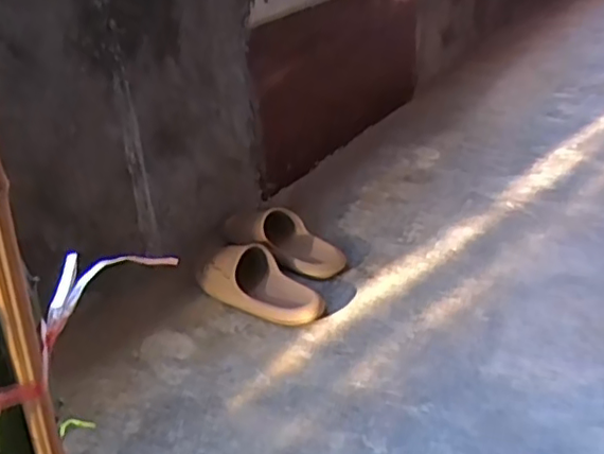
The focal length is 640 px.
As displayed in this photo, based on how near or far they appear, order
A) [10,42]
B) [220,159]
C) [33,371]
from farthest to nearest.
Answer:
[220,159] > [10,42] > [33,371]

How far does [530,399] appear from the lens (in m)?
0.890

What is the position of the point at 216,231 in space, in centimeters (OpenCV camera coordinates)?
(-16.6, 0.9, 123.2)

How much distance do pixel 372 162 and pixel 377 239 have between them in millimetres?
316

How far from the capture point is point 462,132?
1.648m

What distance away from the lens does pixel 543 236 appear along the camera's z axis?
126.1cm

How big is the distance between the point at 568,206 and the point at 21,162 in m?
1.073

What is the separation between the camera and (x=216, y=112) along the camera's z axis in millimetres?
1162

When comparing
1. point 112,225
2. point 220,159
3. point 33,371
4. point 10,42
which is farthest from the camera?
point 220,159

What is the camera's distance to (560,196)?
1.394 m

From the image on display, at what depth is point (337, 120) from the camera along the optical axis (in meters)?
1.953

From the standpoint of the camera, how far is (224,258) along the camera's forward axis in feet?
3.656

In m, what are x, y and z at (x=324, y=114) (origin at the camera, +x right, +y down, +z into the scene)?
(0.069, -0.341, 1.931)

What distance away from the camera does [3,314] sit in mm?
275

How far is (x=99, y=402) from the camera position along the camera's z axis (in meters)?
0.921

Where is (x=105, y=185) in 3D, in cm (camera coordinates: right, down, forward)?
(-32.4, -6.9, 104.0)

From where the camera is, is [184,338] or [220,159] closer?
[184,338]

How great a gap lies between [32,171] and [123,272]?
243 mm

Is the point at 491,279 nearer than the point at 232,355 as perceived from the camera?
No

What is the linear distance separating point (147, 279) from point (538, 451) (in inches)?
26.23

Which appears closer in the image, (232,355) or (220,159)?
(232,355)

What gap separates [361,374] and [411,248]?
341mm

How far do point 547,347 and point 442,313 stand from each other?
17.0 cm
